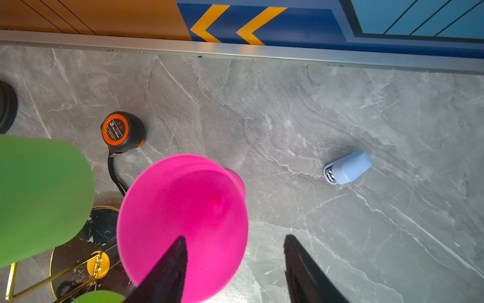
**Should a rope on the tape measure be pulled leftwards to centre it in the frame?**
no

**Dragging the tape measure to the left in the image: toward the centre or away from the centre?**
away from the centre

